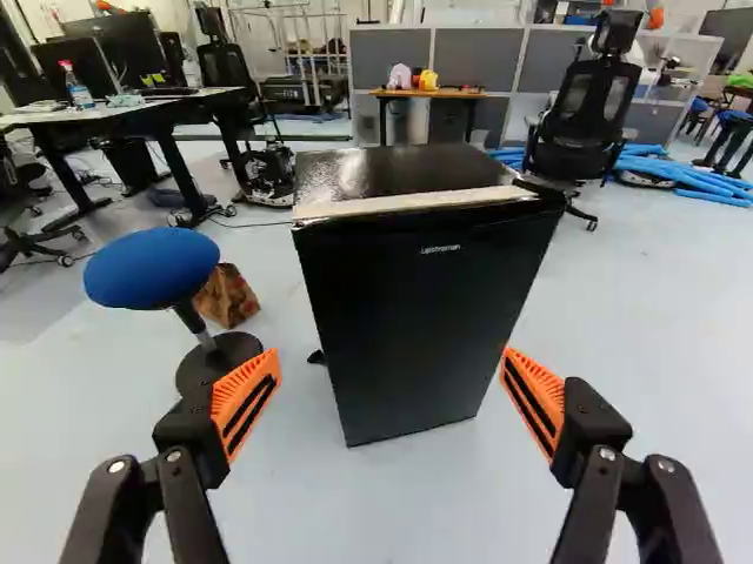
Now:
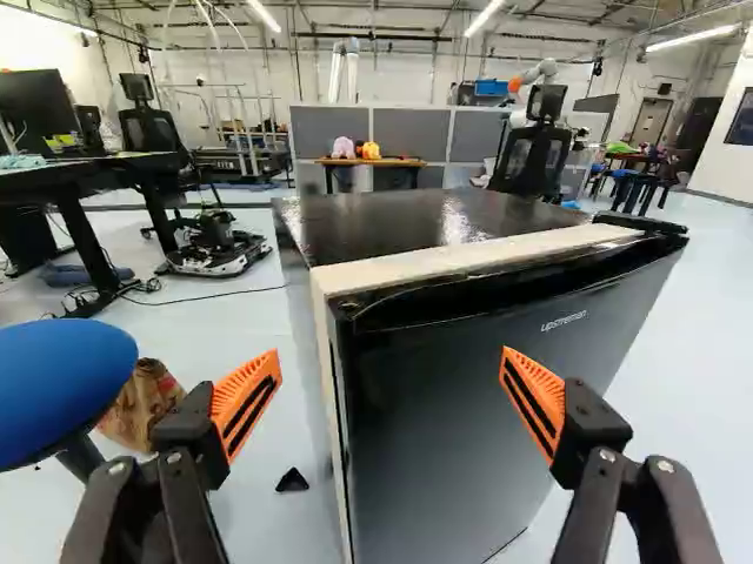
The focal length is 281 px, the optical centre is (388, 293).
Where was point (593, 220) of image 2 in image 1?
[512, 182]
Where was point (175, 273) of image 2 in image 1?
[247, 201]
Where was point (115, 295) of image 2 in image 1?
[204, 217]
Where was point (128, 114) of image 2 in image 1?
[205, 49]
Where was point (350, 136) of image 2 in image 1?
[407, 64]
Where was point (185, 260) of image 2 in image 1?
[254, 190]
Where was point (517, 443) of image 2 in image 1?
[432, 330]
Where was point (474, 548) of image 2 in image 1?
[421, 407]
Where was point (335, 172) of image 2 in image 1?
[390, 104]
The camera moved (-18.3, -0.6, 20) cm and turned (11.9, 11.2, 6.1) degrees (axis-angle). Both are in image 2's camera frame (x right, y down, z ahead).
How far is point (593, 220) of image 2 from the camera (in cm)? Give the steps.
Match in image 1: (512, 182)
Lens distortion: small
Corrected for the turn = (512, 182) rotated by (-11.9, -11.2, -6.1) degrees = (438, 241)
Parallax in x = 438 - 593 = -155 px
Pixels from centre = 438 - 388 = 50 px
Depth = (focal length * move right - pixels from centre * move ahead) / parallax = (281 * (-18.3) - 50 * 20) / (-155) = (-5142.3 - 1000) / (-155) = -6142.3 / (-155) = 39.6 cm
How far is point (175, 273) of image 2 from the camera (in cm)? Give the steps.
Match in image 1: (247, 201)
Lens distortion: small
Corrected for the turn = (247, 201) rotated by (-11.9, -11.2, -6.1) degrees = (171, 274)
Parallax in x = 171 - 175 = -4 px, too small to triangulate
Depth by eye ~ 201.3 cm
